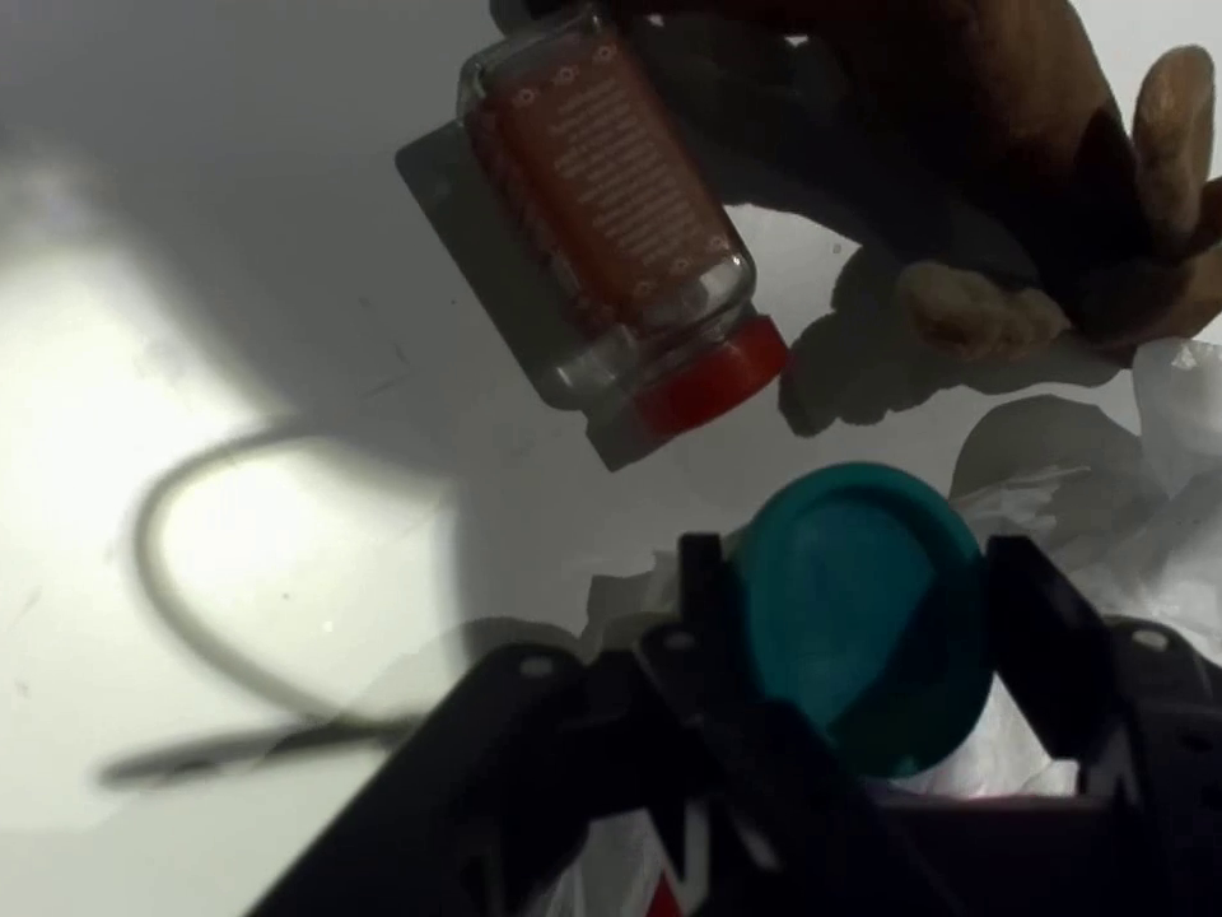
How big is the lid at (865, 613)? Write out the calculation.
Physical size ≈ 5.3 cm
Edge pixels: (840, 463), (894, 777)
Size in the image = √((894 - 840)² + (777 - 463)²) = 319 px
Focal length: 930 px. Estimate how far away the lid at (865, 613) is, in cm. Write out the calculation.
Distance from the camera = focal length × physical size / size in the image = 930 × 5.3 / 319 = 15.5 cm
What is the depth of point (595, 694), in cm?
12.0
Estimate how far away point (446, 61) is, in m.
0.267
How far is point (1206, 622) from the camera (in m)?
0.322
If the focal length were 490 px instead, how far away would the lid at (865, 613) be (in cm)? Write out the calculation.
Distance from the camera = focal length × physical size / size in the image = 490 × 5.3 / 319 = 8.1 cm
